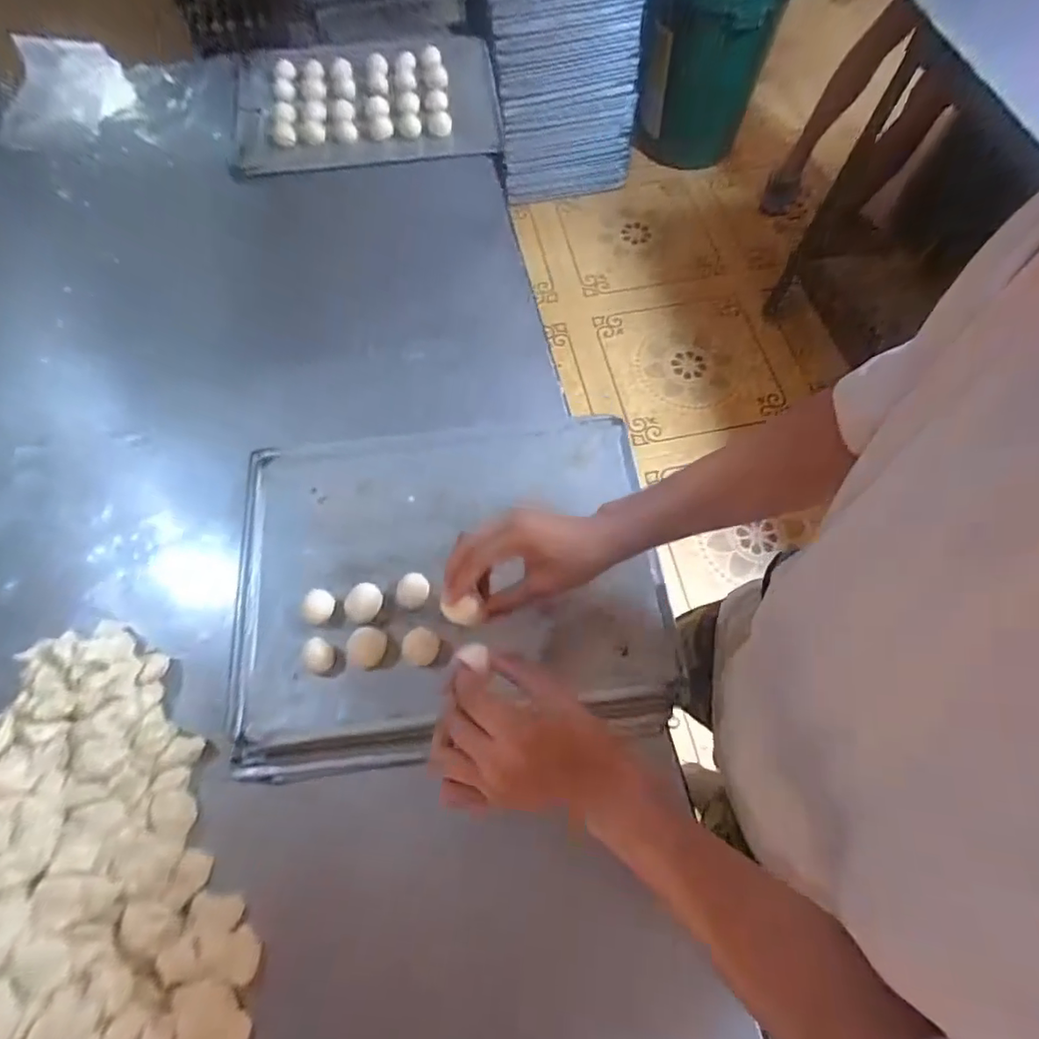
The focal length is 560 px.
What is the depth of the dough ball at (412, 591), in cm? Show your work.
Endpoints: (412, 572), (412, 610)
Actual size ≈ 4.1 cm
Apparent size = 610 - 572 = 38 px
Distance from the camera = focal length × actual size / apparent size = 560 × 4.1 / 38 = 60.4 cm
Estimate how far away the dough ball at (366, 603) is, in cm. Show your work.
Endpoints: (363, 582), (363, 624)
Actual size ≈ 4.6 cm
Apparent size = 624 - 582 = 42 px
Distance from the camera = focal length × actual size / apparent size = 560 × 4.6 / 42 = 61.3 cm
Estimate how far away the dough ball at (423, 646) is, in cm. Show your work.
Endpoints: (400, 646), (441, 646)
Actual size ≈ 4.1 cm
Apparent size = 441 - 400 = 41 px
Distance from the camera = focal length × actual size / apparent size = 560 × 4.1 / 41 = 56.0 cm
